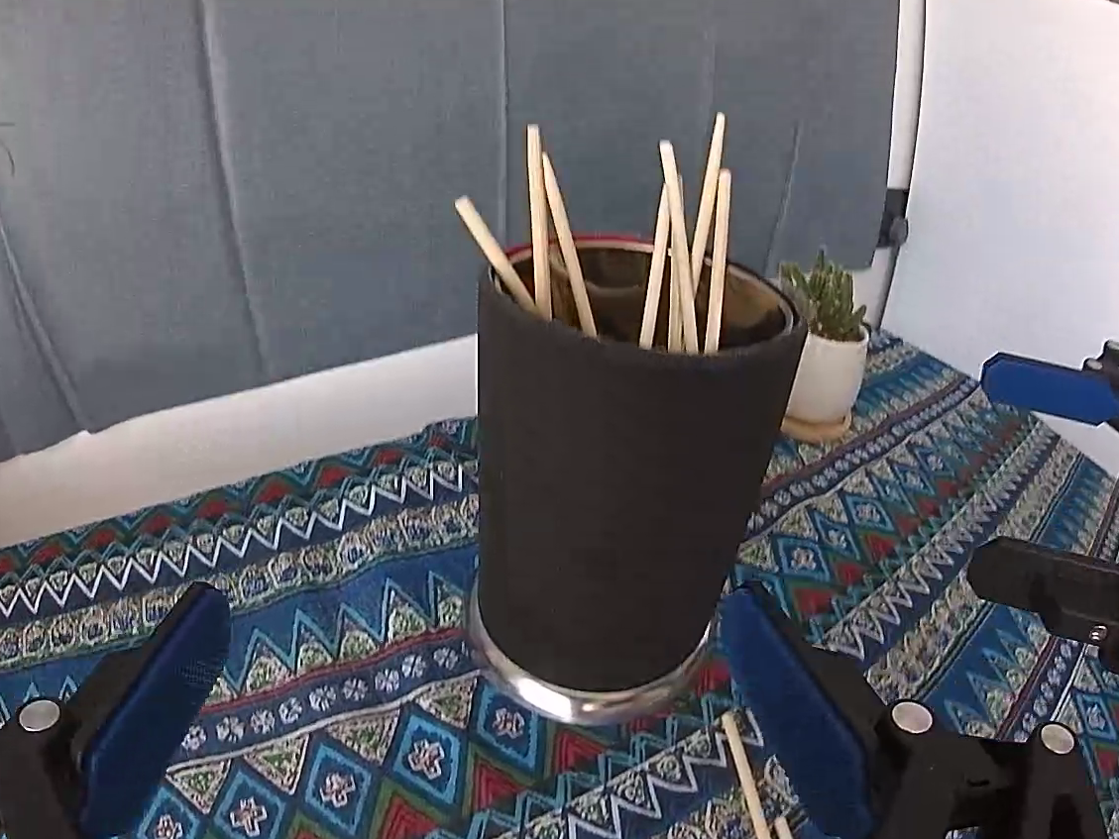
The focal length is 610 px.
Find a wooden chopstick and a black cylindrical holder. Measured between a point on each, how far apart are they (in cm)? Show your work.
Wooden chopstick: pixel (494, 247), depth ≈ 18.7 cm
Black cylindrical holder: pixel (625, 457), depth ≈ 16.3 cm
Gap in the image plane ≈ 7.3 cm
Depth gap = 18.7 - 16.3 = 2.4 cm
Straight-line distance = sqrt(gap in the image plane^2 + depth gap^2) = sqrt(7.3^2 + 2.4^2) = 7.7 cm
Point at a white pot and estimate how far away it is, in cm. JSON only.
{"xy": [830, 376], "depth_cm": 36.2}
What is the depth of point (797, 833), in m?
0.168
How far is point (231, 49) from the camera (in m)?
0.305
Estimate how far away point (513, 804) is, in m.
0.191
